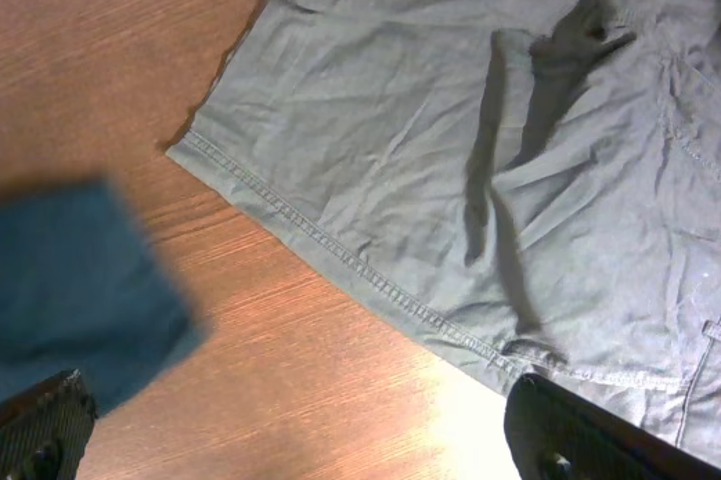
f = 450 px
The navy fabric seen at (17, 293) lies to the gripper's left.
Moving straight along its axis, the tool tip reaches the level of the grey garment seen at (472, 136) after 28.9 centimeters.
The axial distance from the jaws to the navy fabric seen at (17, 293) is 24.8 centimeters.
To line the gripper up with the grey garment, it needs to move 13.9 centimeters to the right.
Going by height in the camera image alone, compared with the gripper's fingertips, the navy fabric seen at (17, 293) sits higher.
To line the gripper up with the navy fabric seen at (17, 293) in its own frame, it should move 23.9 centimeters to the left and 13.4 centimeters down.
